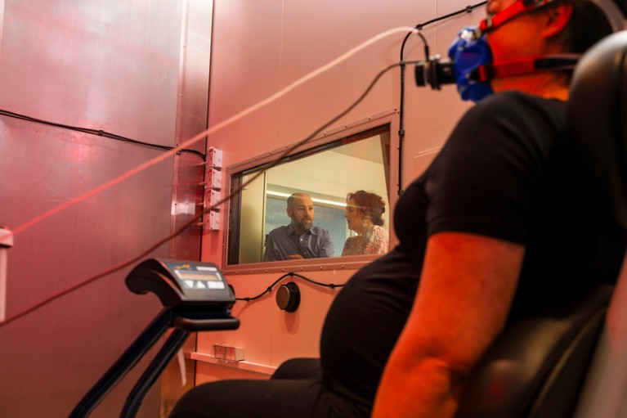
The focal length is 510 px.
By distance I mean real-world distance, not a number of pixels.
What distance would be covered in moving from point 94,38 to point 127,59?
215 mm

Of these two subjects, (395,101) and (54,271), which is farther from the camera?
(54,271)

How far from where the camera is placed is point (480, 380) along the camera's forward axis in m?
0.53

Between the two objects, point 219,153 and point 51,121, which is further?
point 219,153

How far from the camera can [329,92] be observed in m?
2.56

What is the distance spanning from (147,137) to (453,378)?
2.92 m

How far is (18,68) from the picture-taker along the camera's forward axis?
8.91 feet

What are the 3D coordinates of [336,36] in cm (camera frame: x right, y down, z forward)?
(12, -87, 256)

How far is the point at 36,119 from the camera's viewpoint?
108 inches

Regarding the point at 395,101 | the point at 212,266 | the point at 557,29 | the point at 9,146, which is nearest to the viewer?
the point at 557,29

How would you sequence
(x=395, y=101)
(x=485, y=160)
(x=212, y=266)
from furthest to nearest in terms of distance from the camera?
1. (x=395, y=101)
2. (x=212, y=266)
3. (x=485, y=160)

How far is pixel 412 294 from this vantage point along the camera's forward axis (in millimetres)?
713

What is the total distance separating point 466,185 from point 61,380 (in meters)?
2.78

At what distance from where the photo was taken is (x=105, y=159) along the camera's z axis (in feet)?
9.77

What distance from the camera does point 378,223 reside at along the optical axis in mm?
2295

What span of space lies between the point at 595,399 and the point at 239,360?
2478 mm

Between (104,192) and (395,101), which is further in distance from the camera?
(104,192)

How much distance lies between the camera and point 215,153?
3289 mm

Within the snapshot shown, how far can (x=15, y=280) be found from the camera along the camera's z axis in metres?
2.58

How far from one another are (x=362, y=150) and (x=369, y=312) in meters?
1.73

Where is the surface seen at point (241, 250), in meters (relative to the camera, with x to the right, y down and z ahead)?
(-0.44, 0.25, 3.07)

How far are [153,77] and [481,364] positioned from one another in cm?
311

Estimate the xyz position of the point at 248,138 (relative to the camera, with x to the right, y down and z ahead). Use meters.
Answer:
(-0.40, -0.43, 3.09)
